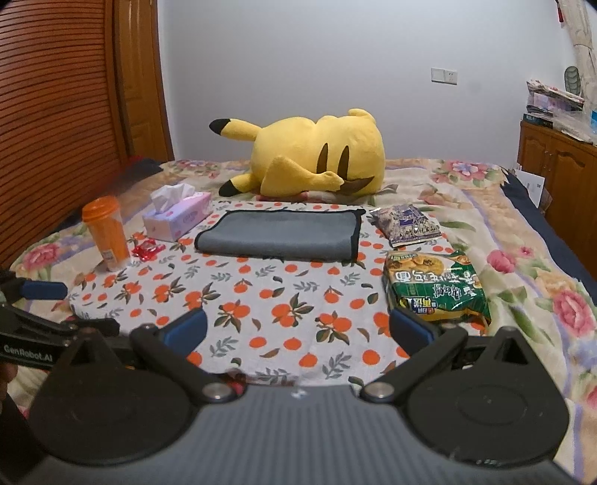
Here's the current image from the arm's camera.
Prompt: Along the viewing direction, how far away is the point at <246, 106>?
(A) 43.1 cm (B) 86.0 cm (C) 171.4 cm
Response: C

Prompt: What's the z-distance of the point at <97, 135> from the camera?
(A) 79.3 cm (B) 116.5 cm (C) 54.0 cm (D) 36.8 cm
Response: A

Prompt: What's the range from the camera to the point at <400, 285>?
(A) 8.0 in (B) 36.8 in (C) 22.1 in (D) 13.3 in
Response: D

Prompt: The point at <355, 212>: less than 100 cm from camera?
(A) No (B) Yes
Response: B

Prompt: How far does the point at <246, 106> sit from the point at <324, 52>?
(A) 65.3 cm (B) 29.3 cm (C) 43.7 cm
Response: A

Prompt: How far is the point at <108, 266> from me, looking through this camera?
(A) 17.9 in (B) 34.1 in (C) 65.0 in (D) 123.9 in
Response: A

